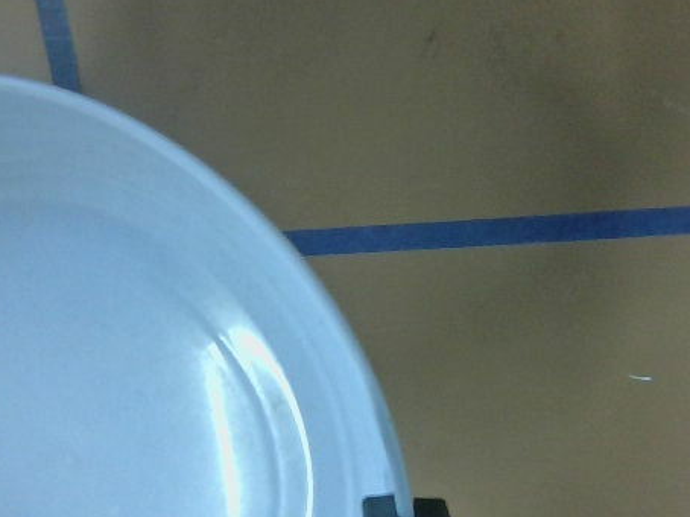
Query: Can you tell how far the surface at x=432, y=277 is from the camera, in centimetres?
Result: 25.3 cm
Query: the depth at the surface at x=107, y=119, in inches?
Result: 6.8 in
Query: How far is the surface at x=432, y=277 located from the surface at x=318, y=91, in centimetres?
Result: 7.6 cm
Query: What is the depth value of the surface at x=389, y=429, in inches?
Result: 6.2 in
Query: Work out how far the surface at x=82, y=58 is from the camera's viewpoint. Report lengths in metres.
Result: 0.243 m
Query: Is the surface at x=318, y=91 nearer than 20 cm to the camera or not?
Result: No
